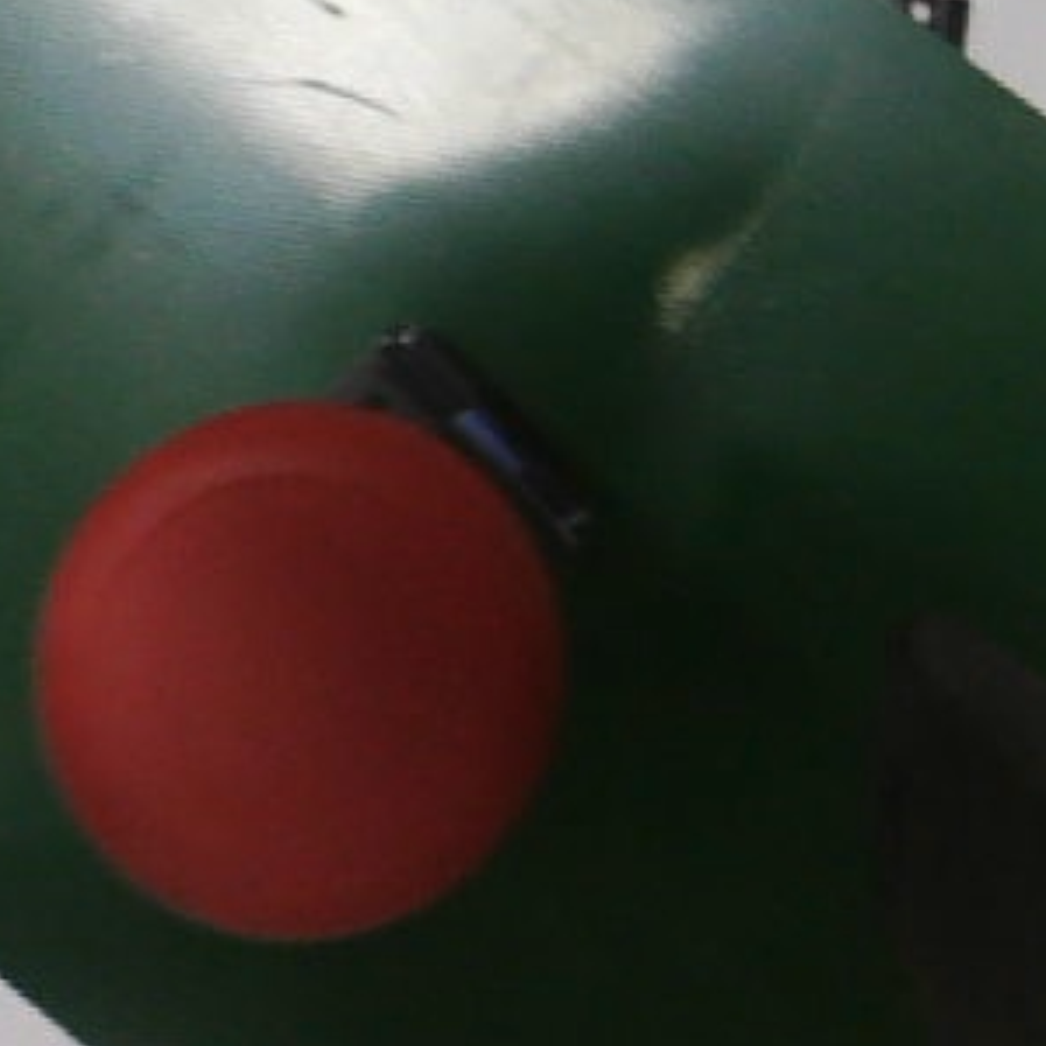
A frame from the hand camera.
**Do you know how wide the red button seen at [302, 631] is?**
My estimate is 3.9cm.

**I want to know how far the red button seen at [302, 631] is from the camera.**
Roughly 12.1cm from the viewpoint.

